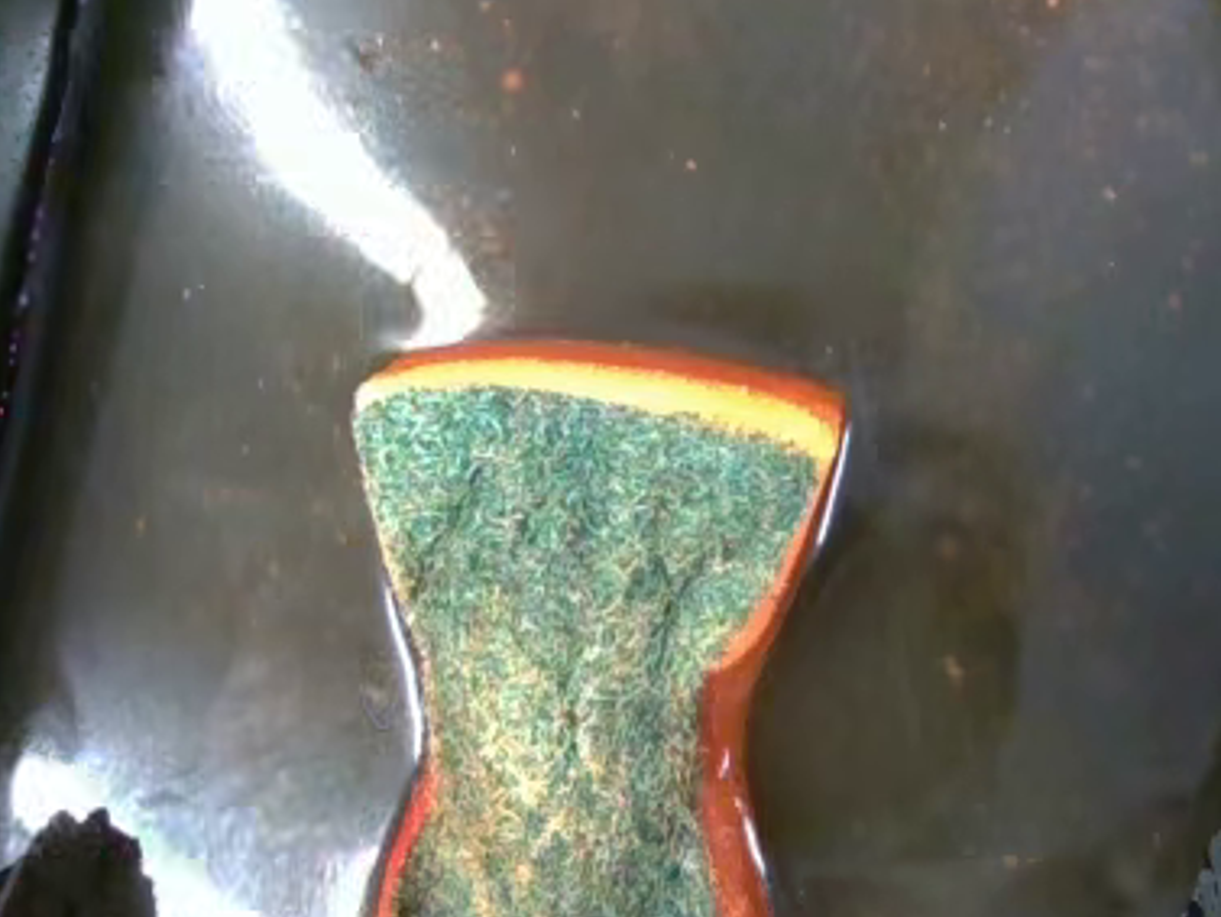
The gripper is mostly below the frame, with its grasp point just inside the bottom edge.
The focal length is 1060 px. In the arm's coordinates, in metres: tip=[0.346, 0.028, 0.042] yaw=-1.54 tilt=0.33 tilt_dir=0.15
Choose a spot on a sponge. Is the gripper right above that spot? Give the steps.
Sponge: pixel (594, 477)
Spot straight below the gripper: (673, 792)
Error right in the picture ~ -0.009 m
Error up in the picture ~ 0.034 m
Picture right, in the arm's axes = (cos(yaw), sin(yaw)) = (cos(-1.54), sin(-1.54)) = (0.031, -1.000)
Picture up, in the arm's axes = (-sin(yaw), cos(yaw)) = (1.000, 0.031)
Move = error right * picture right + error up * picture up = -0.009 * (0.031, -1.000) + 0.034 * (1.000, 0.031) = (0.034, 0.010) m
New position = tip + move = (0.346, 0.028) + (0.034, 0.010) = (0.380, 0.038) m
Length of the move = sqrt(0.034**2 + 0.010**2) = 0.035 m
Lined up (within 0.02 m)? 0.035 >= 0.02, so no
